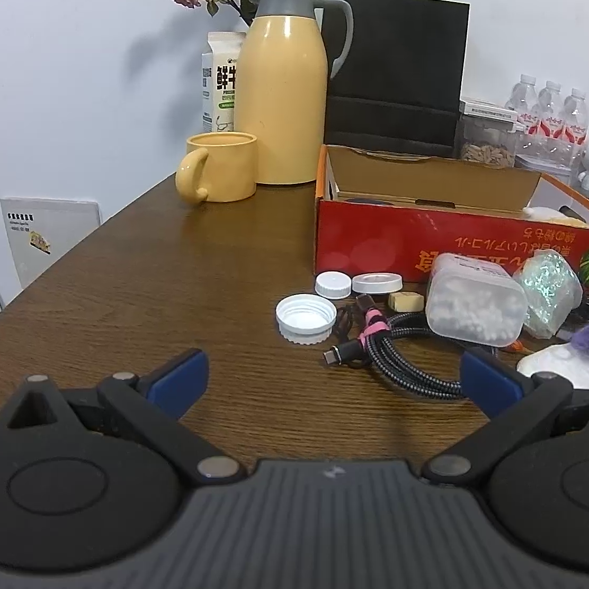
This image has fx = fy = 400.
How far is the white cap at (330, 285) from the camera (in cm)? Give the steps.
Actual size ≈ 2.9 cm
Edge pixels: (315, 285), (351, 285)
Size in pixels = 351 − 315 = 36 px
Distance from the camera = focal length × actual size / size in pixels = 400 × 2.9 / 36 = 32.2 cm
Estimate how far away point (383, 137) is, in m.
0.67
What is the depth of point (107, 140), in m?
0.81
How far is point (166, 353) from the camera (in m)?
0.24
